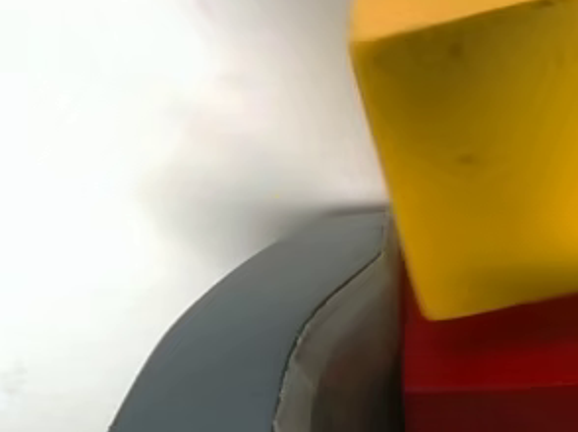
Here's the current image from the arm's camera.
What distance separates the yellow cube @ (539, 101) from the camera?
Roughly 8.6 cm from the viewpoint.

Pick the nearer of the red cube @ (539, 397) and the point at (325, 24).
I'd say the red cube @ (539, 397).

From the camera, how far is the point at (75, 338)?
It's roughly 16.5 cm from the lens.

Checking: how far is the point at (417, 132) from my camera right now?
Maybe 9.0 cm.

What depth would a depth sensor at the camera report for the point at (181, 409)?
It's about 8.5 cm away.

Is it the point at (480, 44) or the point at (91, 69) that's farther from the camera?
The point at (91, 69) is the farther one.

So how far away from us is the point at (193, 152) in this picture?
It's 14.0 cm away.

